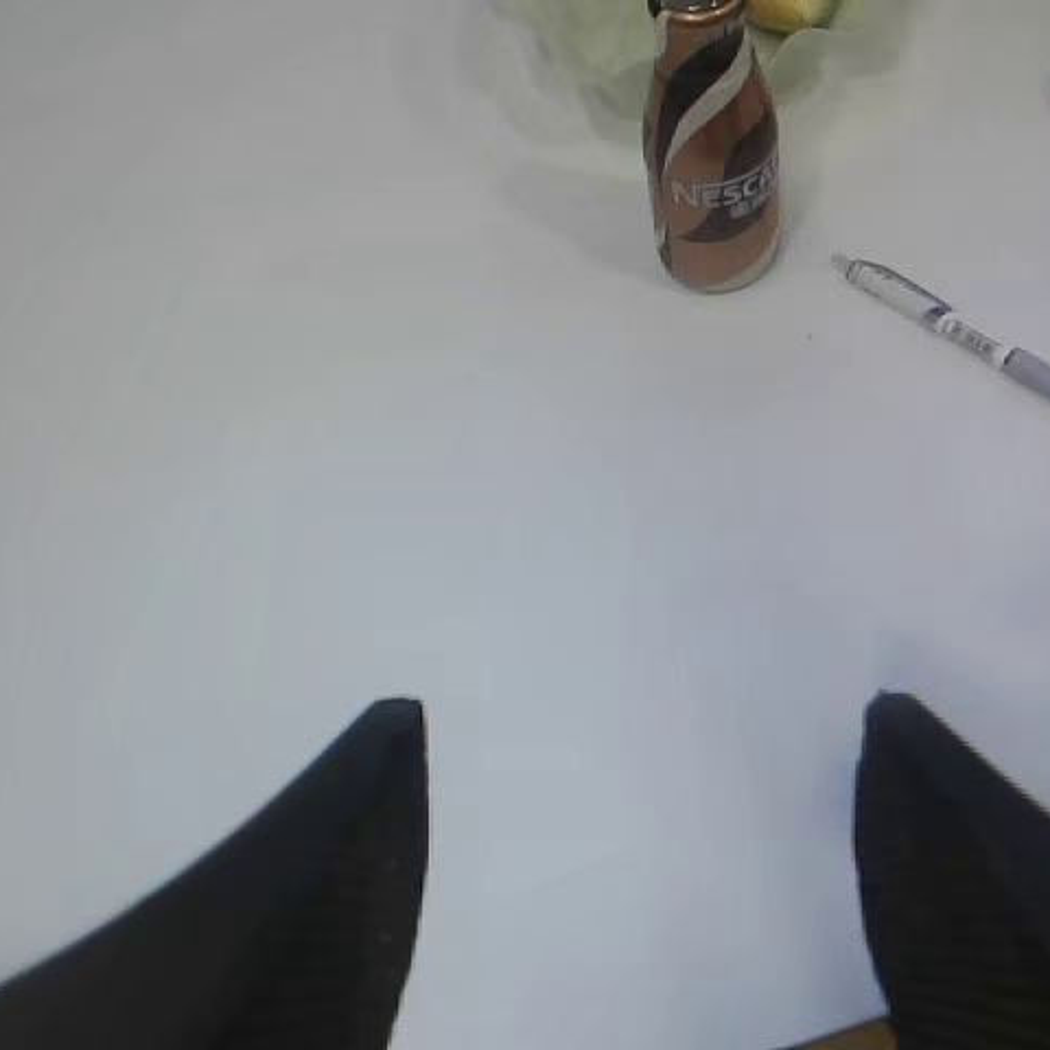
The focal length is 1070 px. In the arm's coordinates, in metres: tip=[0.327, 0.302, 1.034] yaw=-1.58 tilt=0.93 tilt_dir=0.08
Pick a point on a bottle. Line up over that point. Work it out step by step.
Bottle: pixel (709, 119)
Going straight down, the gripper lands at: (722, 1031)
Error right in the image ~ 0.011 m
Error up in the image ~ 0.309 m
Image right, in the arm's axes = (cos(yaw), sin(yaw)) = (cos(-1.58), sin(-1.58)) = (-0.009, -1.000)
Image up, in the arm's axes = (-sin(yaw), cos(yaw)) = (1.000, -0.009)
Move = error right * image right + error up * image up = 0.011 * (-0.009, -1.000) + 0.309 * (1.000, -0.009) = (0.309, -0.014) m
Goal = tip + move = (0.327, 0.302) + (0.309, -0.014) = (0.636, 0.288) m
Length of the move = sqrt(0.309**2 + (-0.014)**2) = 0.309 m
Lined up already (within 0.02 m)? 0.309 >= 0.02, so no
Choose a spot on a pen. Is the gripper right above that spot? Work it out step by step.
Pen: pixel (865, 274)
Going straight down, the gripper lands at: (722, 1031)
Error right in the image ~ 0.077 m
Error up in the image ~ 0.304 m
Image right, in the arm's axes = (cos(yaw), sin(yaw)) = (cos(-1.58), sin(-1.58)) = (-0.009, -1.000)
Image up, in the arm's axes = (-sin(yaw), cos(yaw)) = (1.000, -0.009)
Move = error right * image right + error up * image up = 0.077 * (-0.009, -1.000) + 0.304 * (1.000, -0.009) = (0.303, -0.080) m
Goal = tip + move = (0.327, 0.302) + (0.303, -0.080) = (0.630, 0.222) m
Length of the move = sqrt(0.303**2 + (-0.080)**2) = 0.313 m
Lined up (within 0.02 m)? 0.313 >= 0.02, so no
